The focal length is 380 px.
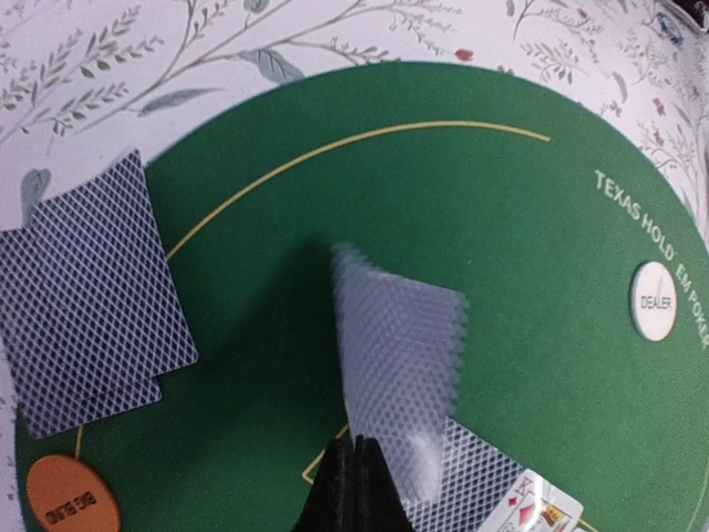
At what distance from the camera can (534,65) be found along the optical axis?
0.612ft

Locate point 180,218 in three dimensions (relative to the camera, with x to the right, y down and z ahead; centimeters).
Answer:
(-6.7, -1.7, 13.8)

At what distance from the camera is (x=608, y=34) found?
0.694 ft

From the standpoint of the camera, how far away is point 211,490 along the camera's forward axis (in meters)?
0.125

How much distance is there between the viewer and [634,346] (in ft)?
0.554

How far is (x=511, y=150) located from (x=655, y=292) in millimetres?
125

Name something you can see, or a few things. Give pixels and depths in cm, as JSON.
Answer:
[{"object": "orange token", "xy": [72, 499], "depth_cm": 10.8}, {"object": "blurred face-down card", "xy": [399, 355], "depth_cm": 13.3}]

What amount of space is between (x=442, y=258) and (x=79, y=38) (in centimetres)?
21.9

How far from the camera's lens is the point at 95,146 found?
5.40 inches

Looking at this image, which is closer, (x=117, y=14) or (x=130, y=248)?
(x=130, y=248)

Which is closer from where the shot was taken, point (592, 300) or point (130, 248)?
point (130, 248)

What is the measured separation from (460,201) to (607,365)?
120 mm

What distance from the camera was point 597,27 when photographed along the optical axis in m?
0.210

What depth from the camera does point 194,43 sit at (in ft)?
0.498

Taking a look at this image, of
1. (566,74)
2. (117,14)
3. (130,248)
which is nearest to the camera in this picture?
(130,248)

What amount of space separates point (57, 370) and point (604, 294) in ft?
0.840

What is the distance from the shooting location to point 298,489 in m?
0.131

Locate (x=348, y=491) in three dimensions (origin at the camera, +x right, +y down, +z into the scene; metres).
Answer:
(-0.001, 0.048, 0.069)
